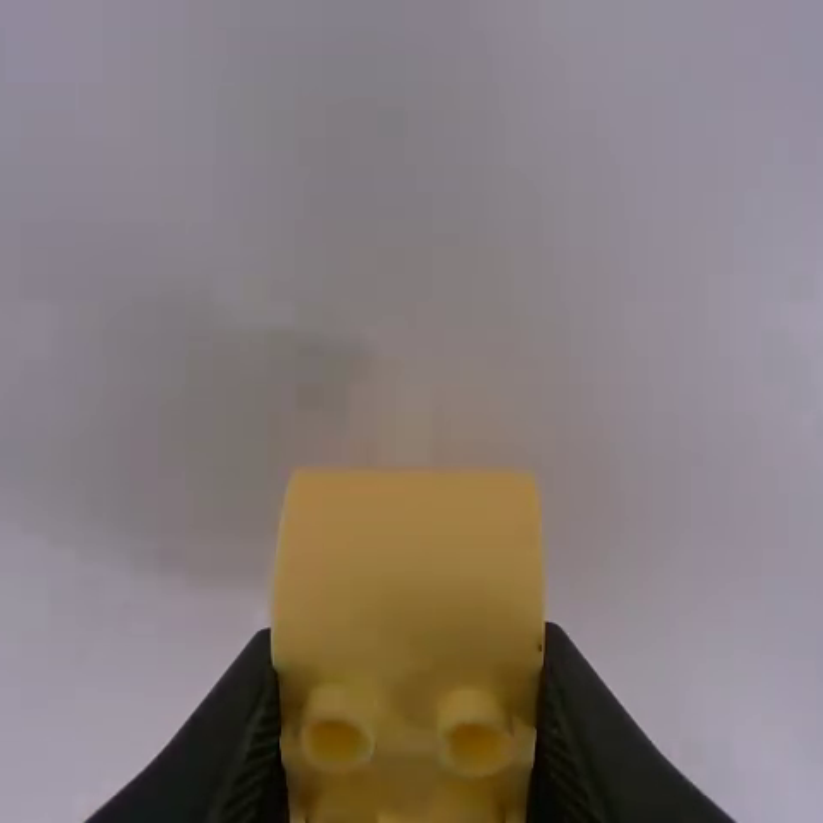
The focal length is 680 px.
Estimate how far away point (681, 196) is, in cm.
9.1
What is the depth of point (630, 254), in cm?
9.4
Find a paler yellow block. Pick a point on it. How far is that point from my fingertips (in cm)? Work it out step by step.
Where the fingertips would meet: pixel (411, 665), depth ~ 9.5 cm
Paler yellow block: pixel (410, 607), depth ~ 7.7 cm
Forward = object depth - fingertip depth = 7.7 - 9.5 = -1.8 cm
Right of the fingertips ~ 0.0 cm
Down from the fingertips ~ -1.3 cm
Distance = sqrt(forward**2 + right**2 + down**2) = sqrt((-1.8)**2 + 0.0**2 + (-1.3)**2) = 2.2 cm
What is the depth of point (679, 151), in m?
0.088
